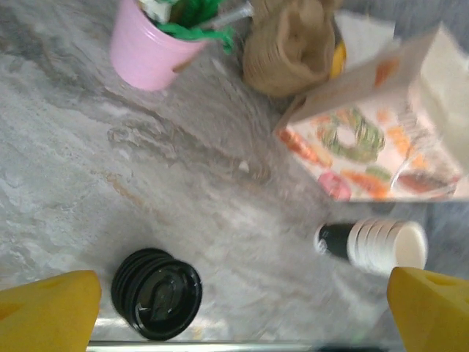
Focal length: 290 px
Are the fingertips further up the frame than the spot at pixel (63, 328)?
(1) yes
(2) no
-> 1
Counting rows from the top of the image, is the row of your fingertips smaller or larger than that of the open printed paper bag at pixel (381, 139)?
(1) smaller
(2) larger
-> 2
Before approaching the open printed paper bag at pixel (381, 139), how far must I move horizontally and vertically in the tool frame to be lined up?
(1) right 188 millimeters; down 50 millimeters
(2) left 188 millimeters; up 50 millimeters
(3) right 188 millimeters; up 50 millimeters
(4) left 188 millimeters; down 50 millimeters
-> 1
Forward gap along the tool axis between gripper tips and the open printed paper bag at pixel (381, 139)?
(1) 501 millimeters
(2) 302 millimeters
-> 2
